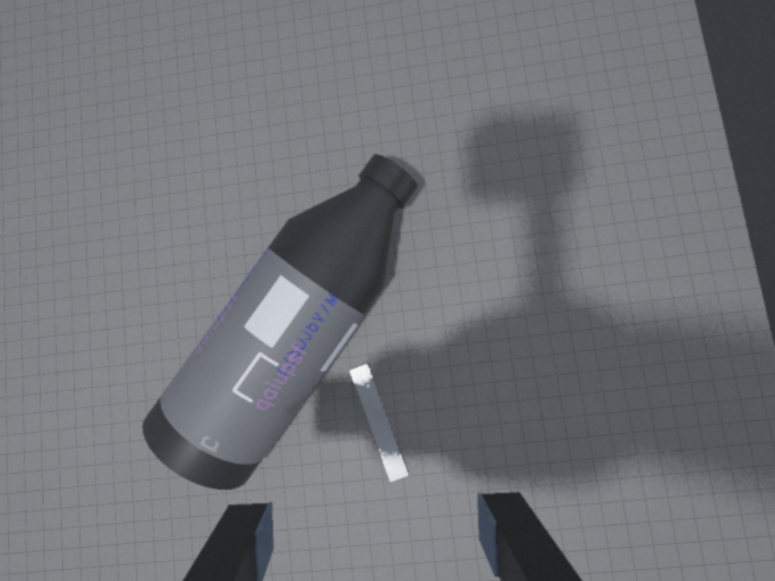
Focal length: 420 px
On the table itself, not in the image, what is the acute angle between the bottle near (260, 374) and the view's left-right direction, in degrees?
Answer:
55
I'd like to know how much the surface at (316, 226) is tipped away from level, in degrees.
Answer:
33
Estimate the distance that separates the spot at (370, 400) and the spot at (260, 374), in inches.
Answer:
3.0
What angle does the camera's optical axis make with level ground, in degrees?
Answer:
84
